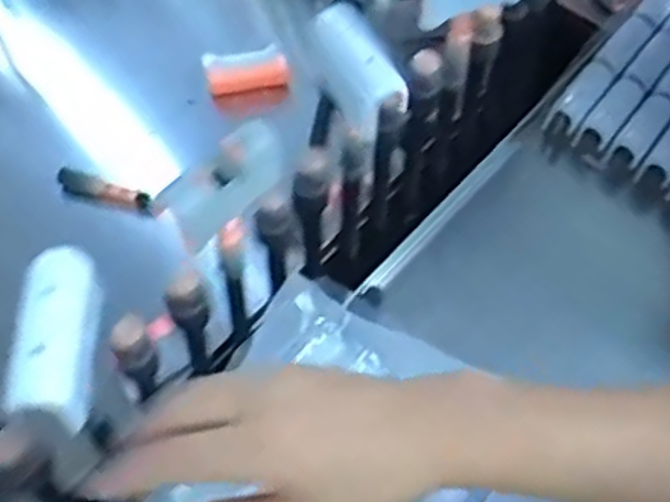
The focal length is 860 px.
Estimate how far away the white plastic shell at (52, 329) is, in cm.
39.0
